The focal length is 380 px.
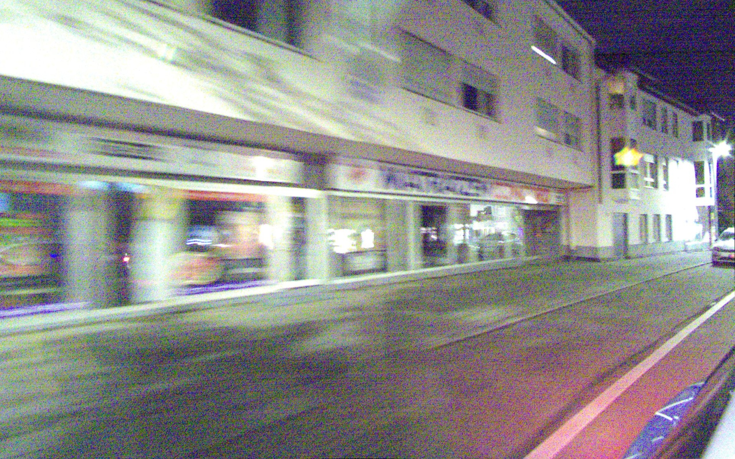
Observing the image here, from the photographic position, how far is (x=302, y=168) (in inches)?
332

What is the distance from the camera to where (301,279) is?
9.21m

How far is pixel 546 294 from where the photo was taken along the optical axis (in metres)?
8.39

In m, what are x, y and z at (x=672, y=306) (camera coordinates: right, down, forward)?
(5.98, 1.51, 7.32)

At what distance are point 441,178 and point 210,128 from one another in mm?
7036

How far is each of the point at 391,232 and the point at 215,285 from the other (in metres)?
4.87

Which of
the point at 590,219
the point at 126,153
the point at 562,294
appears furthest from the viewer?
the point at 590,219

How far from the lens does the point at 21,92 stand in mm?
4758

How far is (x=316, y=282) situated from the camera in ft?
27.9

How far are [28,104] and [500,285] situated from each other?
9.77 meters

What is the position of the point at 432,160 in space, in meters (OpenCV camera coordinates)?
(1.86, -1.68, 10.18)

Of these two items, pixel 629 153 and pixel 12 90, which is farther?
pixel 629 153

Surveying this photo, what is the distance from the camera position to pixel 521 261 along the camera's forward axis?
49.4ft

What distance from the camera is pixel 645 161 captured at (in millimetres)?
19949

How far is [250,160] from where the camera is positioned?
24.6ft

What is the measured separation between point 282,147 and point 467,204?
7.35 m

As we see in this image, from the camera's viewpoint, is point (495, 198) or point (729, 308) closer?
point (729, 308)

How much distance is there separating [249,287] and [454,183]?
285 inches

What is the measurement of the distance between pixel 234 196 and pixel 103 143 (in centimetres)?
227

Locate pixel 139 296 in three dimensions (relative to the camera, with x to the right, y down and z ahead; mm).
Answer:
(-3856, 1186, 6558)

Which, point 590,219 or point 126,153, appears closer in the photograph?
point 126,153

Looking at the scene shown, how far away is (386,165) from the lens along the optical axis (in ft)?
32.6

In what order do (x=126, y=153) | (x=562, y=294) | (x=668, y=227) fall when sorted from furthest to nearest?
1. (x=668, y=227)
2. (x=562, y=294)
3. (x=126, y=153)
